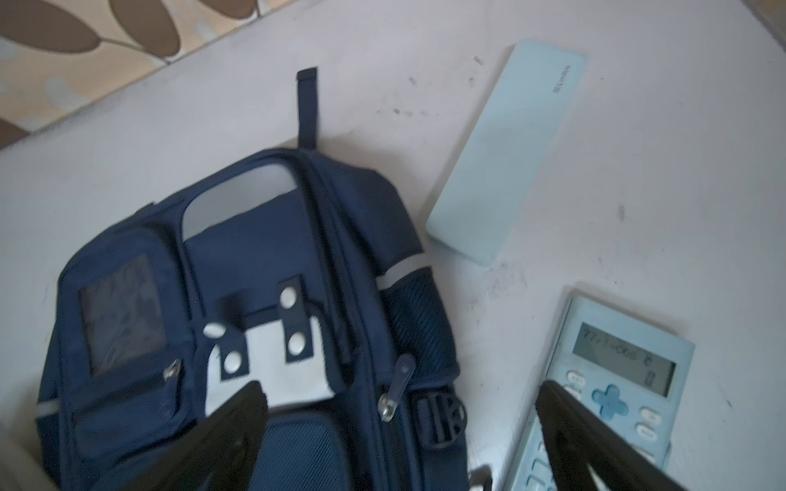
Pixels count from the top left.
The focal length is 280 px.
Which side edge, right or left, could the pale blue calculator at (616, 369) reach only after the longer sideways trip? left
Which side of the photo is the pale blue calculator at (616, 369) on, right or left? right
